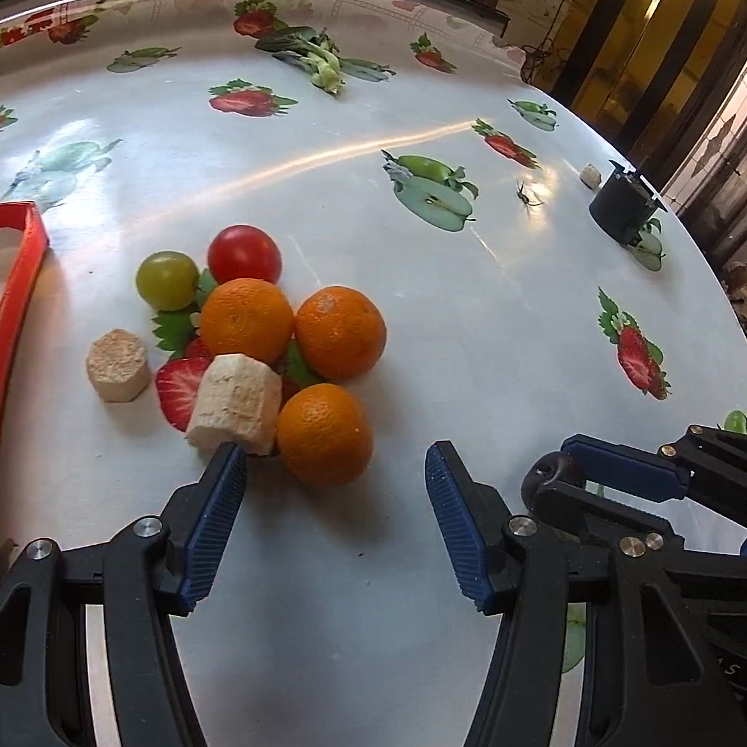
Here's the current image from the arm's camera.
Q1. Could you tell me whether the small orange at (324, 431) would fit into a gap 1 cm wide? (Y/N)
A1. N

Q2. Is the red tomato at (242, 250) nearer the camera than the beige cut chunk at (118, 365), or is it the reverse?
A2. Between the red tomato at (242, 250) and the beige cut chunk at (118, 365), the lens is nearest to the beige cut chunk.

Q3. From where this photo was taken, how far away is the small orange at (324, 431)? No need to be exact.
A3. In camera coordinates, the small orange at (324, 431) has a depth of 12 cm.

